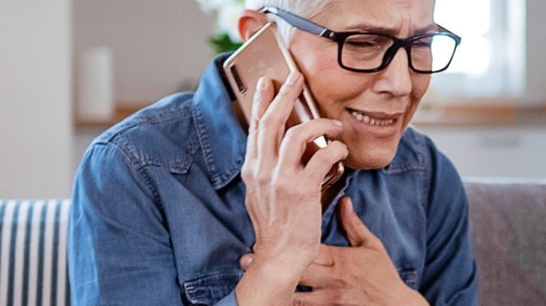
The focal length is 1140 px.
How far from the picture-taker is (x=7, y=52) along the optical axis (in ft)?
10.7

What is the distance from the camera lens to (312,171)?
115 cm

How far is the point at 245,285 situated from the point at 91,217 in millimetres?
174

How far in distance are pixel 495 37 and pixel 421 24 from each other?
4.15 meters

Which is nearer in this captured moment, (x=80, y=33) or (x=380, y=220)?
(x=380, y=220)

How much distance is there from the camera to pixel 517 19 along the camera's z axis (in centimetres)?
513

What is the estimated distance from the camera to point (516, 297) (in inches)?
65.1

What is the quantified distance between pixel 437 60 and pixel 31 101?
2203 mm

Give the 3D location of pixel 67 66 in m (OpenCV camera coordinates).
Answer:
(-0.58, -0.25, 3.28)

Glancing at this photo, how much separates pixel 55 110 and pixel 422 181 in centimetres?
202

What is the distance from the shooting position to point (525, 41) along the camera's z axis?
5.14 meters

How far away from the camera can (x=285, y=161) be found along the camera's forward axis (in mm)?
1147

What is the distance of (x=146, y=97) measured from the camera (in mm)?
5175

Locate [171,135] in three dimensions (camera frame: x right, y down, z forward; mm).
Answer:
(-112, -19, 1276)

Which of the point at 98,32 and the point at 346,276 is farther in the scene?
the point at 98,32

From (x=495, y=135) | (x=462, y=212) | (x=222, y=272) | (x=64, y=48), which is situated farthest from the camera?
(x=495, y=135)

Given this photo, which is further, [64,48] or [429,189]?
[64,48]

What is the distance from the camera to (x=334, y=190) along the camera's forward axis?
1342mm

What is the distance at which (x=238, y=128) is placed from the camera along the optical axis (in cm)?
127

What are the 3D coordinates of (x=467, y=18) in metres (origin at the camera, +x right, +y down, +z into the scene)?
(0.90, -0.62, 5.24)

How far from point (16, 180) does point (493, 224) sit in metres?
1.90

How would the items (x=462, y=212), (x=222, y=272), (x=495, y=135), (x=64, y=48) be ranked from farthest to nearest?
(x=495, y=135)
(x=64, y=48)
(x=462, y=212)
(x=222, y=272)

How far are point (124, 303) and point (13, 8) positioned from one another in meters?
2.24
